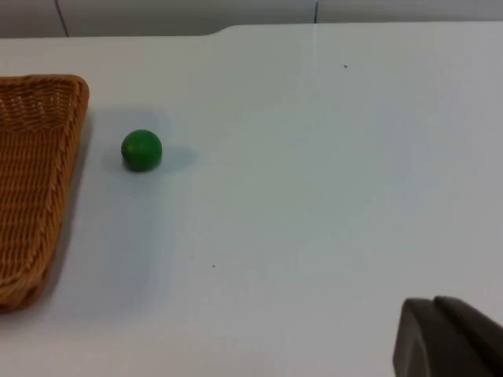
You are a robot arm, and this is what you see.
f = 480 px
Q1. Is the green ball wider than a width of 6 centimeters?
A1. No

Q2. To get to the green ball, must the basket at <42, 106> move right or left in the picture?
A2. Right

